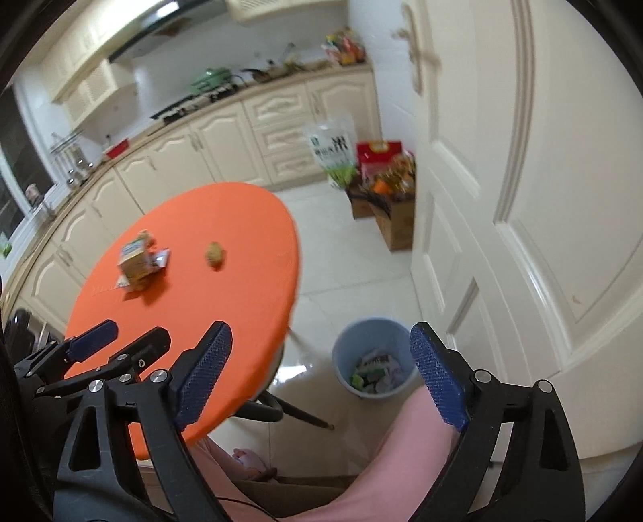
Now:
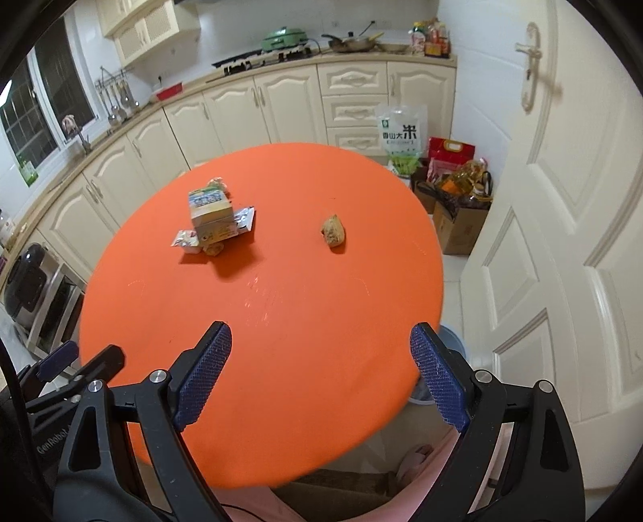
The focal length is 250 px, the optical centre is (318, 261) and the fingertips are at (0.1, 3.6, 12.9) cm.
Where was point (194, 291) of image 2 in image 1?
[131, 318]
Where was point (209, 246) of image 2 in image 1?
[136, 283]
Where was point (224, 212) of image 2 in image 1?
[139, 256]
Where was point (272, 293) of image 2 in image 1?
[176, 311]
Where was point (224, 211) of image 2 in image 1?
[139, 255]
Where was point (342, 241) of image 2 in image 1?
[219, 261]
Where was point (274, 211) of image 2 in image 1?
[181, 248]
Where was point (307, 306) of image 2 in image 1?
[195, 314]
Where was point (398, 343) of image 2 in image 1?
[261, 338]
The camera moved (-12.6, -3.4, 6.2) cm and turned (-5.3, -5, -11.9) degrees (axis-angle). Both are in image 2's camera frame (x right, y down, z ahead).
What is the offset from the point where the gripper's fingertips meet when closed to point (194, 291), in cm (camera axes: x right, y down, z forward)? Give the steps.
Same point in image 1: (131, 318)
Lens distortion: too large to triangulate
Depth by eye ≈ 26.5 cm
Right of the camera ≈ -14.5 cm
Down from the camera ≈ 3.5 cm
From the fingertips = (right, down, depth) − fingertips = (-14.5, 3.5, 26.5) − (0.1, 3.6, 12.9) = (-14.6, -0.1, 13.6) cm
Between the fingers? no
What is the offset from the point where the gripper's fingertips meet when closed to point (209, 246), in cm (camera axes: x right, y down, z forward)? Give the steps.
Same point in image 1: (136, 283)
Lens distortion: too large to triangulate
Depth by eye ≈ 27.9 cm
Right of the camera ≈ -13.2 cm
Down from the camera ≈ -1.8 cm
From the fingertips = (right, down, depth) − fingertips = (-13.2, -1.8, 27.9) − (0.1, 3.6, 12.9) = (-13.3, -5.4, 15.0) cm
Between the fingers? no
